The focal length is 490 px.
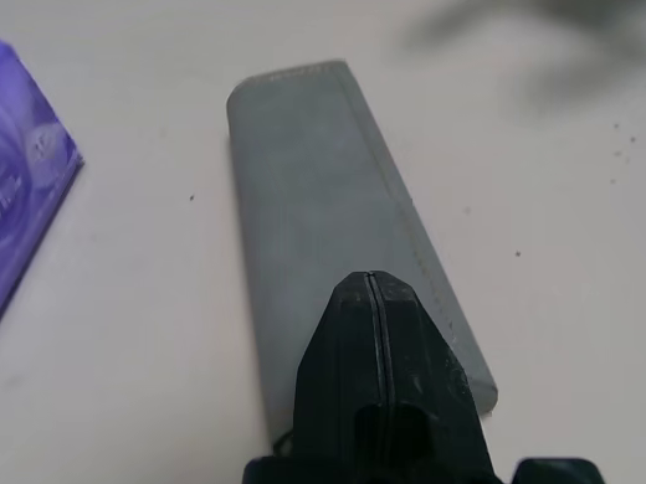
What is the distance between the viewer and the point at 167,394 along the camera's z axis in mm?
150

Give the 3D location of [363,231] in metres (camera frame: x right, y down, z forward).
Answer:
(0.012, -0.003, 0.144)

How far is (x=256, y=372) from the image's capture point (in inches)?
5.94

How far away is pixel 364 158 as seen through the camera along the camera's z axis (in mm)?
165

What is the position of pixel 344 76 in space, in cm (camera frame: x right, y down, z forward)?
(0.9, -6.9, 20.5)

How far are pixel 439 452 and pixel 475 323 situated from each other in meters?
0.089

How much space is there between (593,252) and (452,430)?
0.392 feet

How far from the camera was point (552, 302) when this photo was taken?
15.4cm

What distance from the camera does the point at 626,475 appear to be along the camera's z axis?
0.118 meters

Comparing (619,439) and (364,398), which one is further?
(619,439)

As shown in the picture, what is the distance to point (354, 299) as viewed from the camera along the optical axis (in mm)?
101

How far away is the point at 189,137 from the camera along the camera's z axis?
0.783ft

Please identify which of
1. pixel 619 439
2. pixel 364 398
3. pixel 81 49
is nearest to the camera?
pixel 364 398

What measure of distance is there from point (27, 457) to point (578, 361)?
165mm

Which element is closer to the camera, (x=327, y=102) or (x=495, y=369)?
(x=495, y=369)

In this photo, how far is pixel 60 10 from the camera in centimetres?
36.3

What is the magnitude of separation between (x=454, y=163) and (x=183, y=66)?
17.3 cm

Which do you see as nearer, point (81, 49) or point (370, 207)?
point (370, 207)

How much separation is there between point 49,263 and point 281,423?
0.131 m

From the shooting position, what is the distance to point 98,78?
0.288 metres

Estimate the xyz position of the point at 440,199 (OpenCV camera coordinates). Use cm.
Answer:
(4.6, -1.7, 19.1)

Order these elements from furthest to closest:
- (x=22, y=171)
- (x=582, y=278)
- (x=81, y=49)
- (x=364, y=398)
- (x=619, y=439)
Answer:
(x=81, y=49)
(x=22, y=171)
(x=582, y=278)
(x=619, y=439)
(x=364, y=398)
